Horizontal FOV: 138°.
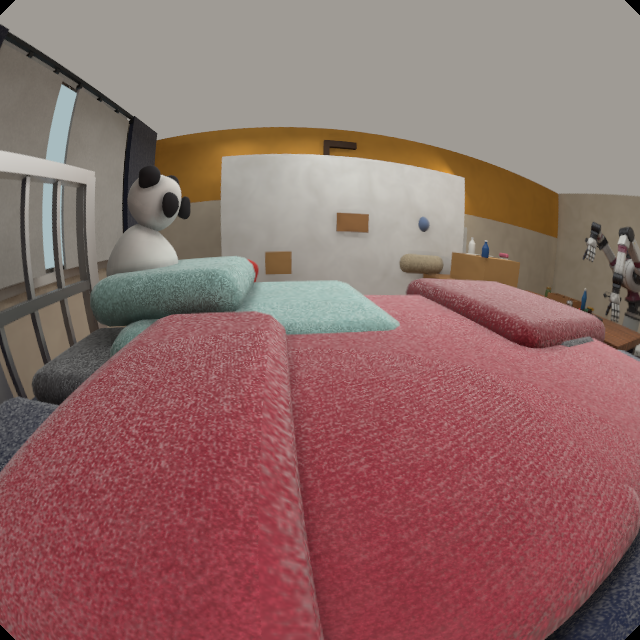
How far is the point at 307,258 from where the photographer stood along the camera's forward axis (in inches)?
117.24

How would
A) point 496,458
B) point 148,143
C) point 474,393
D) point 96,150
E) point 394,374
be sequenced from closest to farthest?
1. point 496,458
2. point 474,393
3. point 394,374
4. point 96,150
5. point 148,143

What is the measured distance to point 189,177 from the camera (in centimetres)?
313.0

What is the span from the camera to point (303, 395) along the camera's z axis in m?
0.41

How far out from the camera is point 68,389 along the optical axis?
487 mm

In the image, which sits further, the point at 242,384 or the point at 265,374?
the point at 265,374

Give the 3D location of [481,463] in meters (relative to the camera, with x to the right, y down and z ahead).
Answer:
(0.198, 0.176, 0.251)

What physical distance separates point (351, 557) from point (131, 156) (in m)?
3.61

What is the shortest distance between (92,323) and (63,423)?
127.2 centimetres

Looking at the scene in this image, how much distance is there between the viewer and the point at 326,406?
386 mm

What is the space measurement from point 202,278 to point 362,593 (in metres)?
0.77

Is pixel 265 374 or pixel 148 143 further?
pixel 148 143

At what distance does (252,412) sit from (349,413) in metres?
0.15

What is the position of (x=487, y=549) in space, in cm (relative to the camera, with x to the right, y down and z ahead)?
(15.3, 21.0, 14.3)

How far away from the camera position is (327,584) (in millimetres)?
137

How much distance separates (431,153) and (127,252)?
443.6 centimetres

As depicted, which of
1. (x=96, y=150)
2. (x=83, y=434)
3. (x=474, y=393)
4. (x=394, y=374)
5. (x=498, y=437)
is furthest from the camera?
(x=96, y=150)

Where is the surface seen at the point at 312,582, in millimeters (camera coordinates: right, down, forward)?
(-6, 206, 137)

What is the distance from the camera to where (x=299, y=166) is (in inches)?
103.79

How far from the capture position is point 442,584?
123 millimetres

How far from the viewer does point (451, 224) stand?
121.27 inches

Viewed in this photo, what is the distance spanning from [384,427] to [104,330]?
111.0 centimetres

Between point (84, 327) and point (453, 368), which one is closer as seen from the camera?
point (453, 368)
